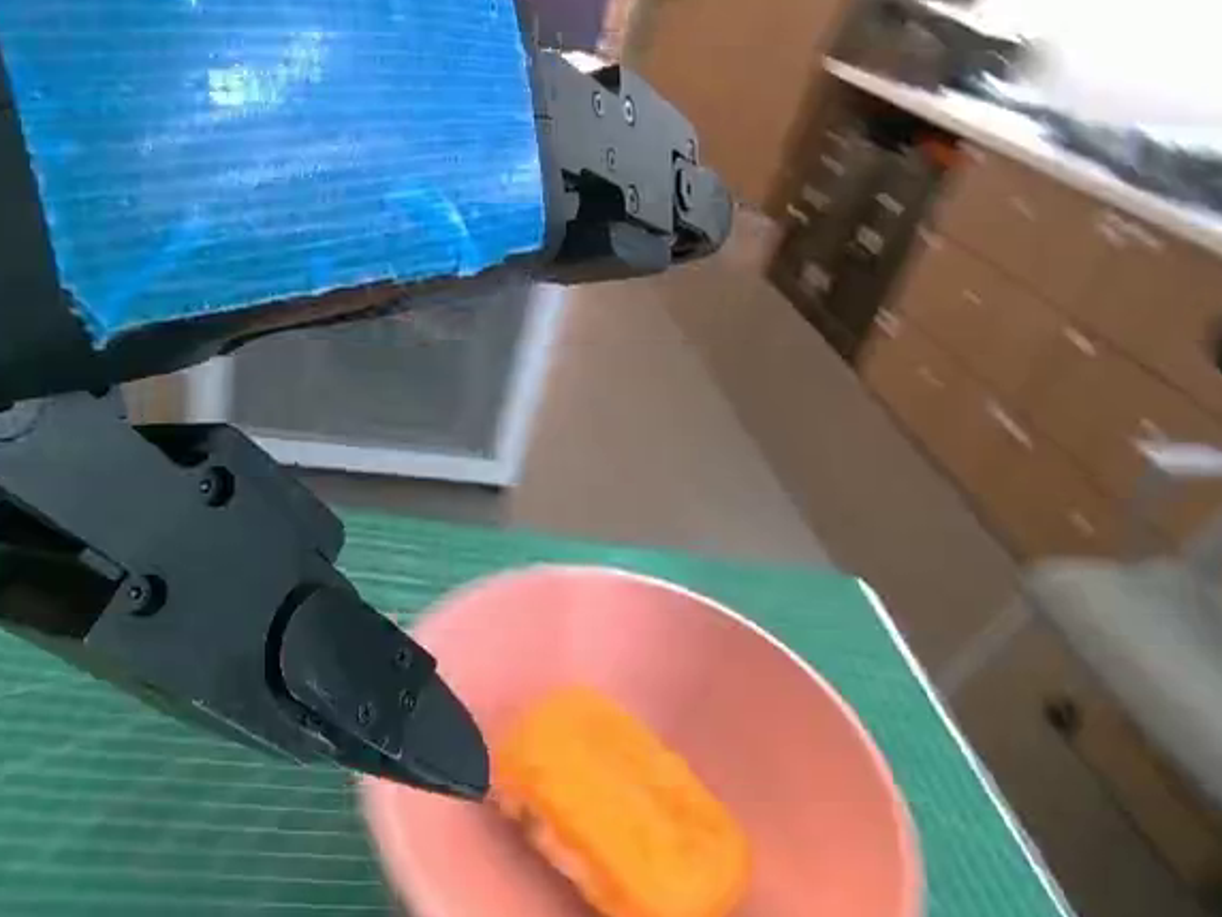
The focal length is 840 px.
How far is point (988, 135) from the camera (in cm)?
248.7
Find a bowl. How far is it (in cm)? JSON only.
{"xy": [808, 732], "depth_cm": 35.7}
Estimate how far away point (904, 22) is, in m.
3.324
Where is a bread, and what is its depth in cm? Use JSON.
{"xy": [620, 832], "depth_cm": 30.2}
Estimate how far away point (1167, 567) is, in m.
1.375
